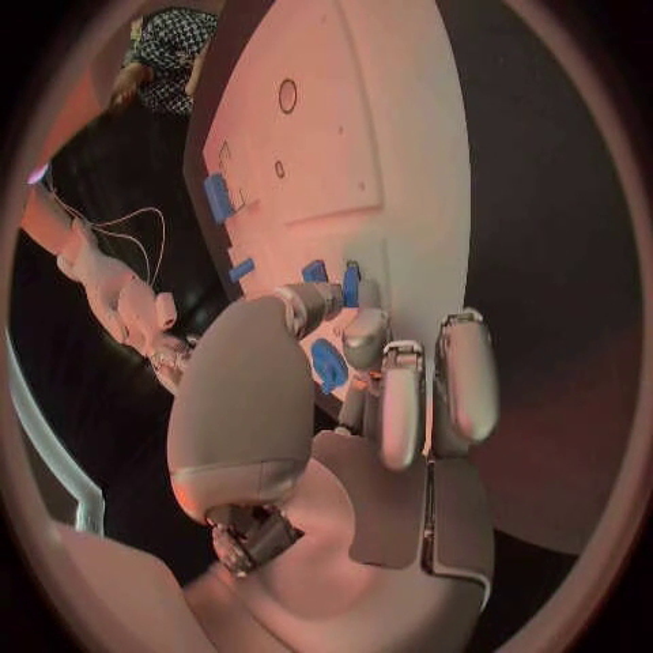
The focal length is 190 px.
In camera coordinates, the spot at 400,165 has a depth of 3.3 inches.
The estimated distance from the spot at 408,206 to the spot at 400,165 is 0.8 inches.
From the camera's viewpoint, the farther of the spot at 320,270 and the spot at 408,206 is the spot at 320,270.
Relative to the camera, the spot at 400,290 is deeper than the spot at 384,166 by 1.3 inches.
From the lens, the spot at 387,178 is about 3.6 inches away.
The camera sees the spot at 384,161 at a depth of 3.4 inches.
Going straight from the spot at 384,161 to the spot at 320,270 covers 3.3 inches.
